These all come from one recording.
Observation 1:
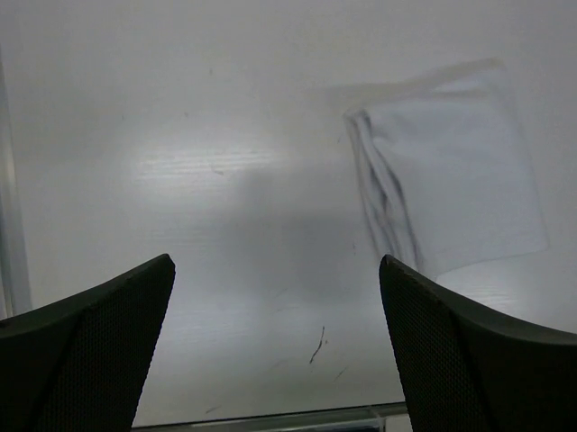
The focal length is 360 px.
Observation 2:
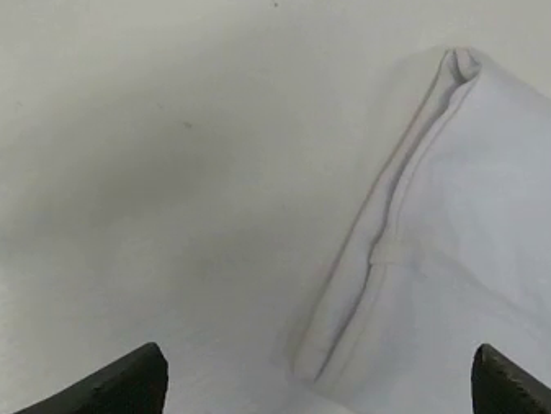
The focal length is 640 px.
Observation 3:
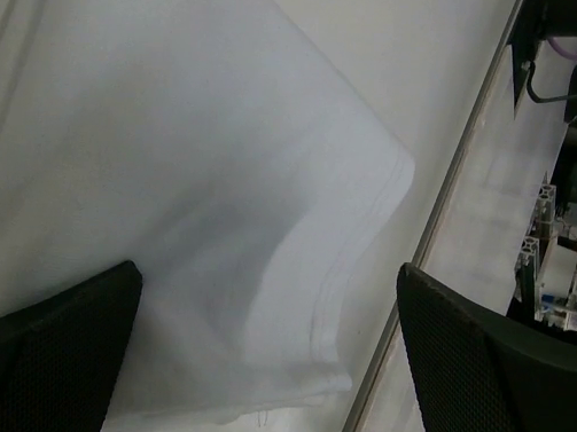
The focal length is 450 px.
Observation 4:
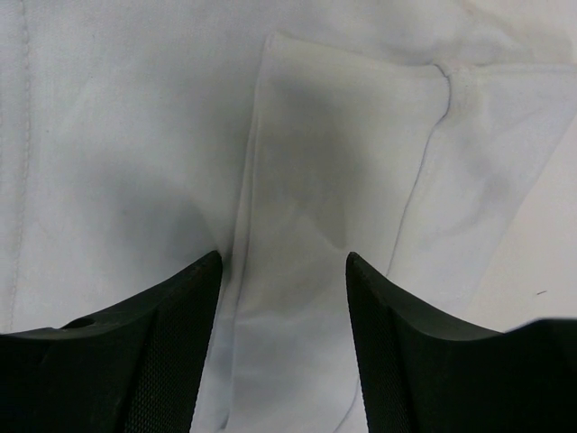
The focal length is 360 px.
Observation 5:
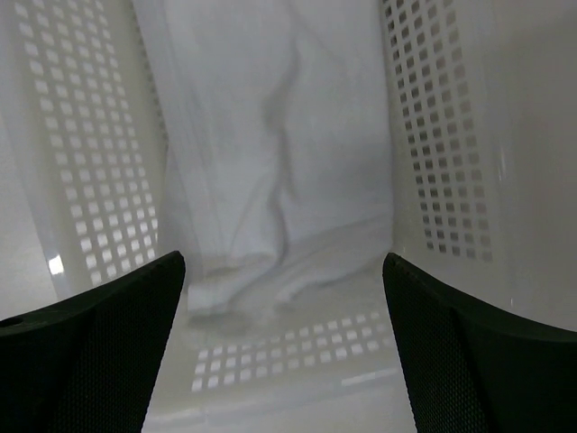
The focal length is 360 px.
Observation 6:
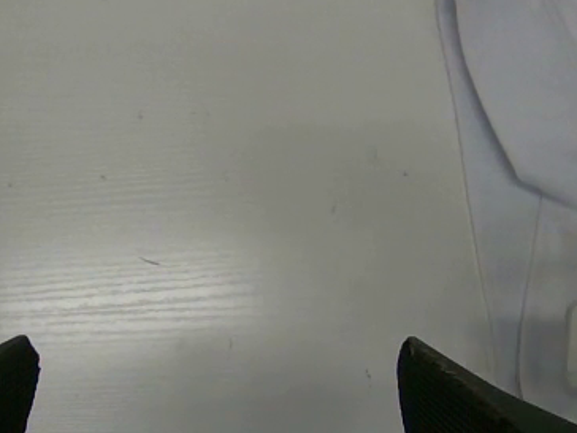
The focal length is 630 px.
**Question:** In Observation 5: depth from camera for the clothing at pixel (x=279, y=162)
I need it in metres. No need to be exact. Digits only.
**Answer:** 0.29

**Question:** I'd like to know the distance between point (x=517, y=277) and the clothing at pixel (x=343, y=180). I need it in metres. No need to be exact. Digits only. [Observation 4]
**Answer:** 0.14

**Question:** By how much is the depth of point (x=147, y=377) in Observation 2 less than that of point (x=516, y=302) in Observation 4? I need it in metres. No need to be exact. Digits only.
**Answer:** 0.09

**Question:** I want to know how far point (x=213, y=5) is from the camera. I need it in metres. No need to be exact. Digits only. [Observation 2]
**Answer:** 0.27

